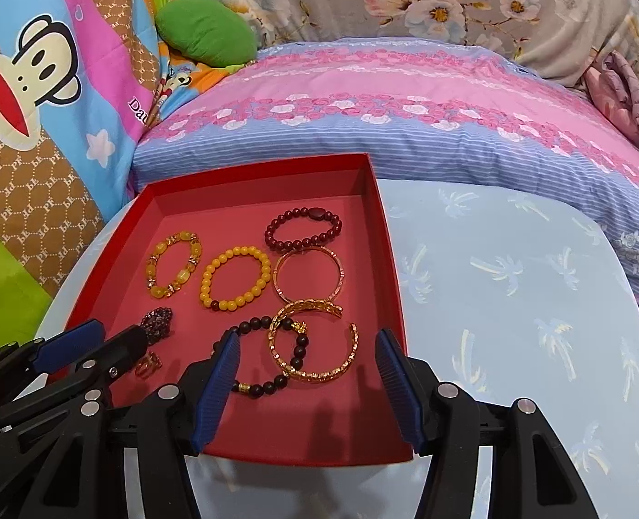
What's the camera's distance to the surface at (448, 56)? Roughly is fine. I'd estimate 25 in.
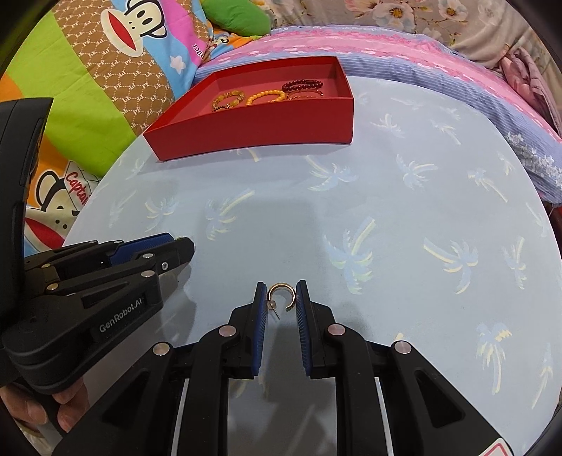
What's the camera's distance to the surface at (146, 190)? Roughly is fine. I'd estimate 9 in.
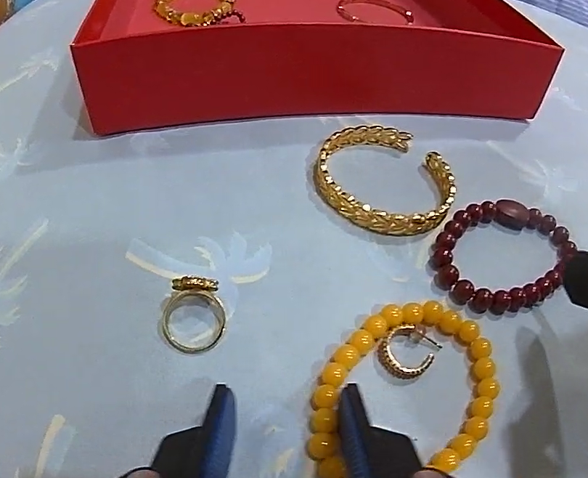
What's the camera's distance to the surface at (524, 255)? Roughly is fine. I'd estimate 7 in.
